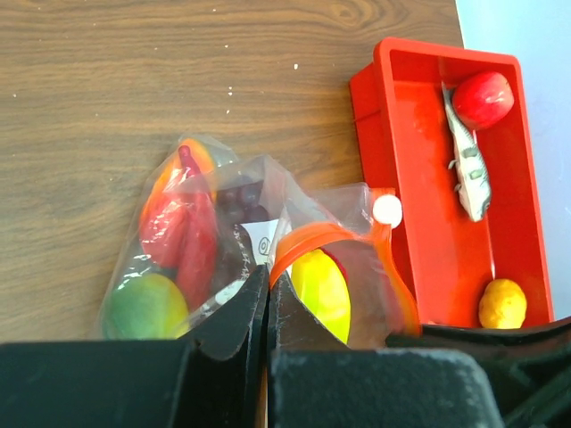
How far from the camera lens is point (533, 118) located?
0.572m

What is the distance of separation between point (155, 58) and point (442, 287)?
1.560 ft

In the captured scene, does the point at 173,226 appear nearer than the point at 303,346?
No

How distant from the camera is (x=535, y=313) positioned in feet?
1.759

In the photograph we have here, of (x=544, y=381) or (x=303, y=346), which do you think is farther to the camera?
(x=544, y=381)

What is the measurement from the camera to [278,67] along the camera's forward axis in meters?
0.399

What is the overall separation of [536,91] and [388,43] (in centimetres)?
34.6

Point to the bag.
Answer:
(232, 232)

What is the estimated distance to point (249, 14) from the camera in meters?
0.384

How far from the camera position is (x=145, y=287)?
316 mm

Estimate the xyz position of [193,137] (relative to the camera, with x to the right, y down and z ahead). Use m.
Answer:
(-0.097, -0.078, 0.344)

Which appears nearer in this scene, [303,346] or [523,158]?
[303,346]

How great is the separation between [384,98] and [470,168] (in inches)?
8.46

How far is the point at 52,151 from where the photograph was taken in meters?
0.288

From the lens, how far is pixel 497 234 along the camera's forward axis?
0.569 metres

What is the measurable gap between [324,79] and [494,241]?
39.1 centimetres

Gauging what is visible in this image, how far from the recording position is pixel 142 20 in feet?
1.075

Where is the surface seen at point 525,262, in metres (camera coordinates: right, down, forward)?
(0.367, 0.072, 0.540)
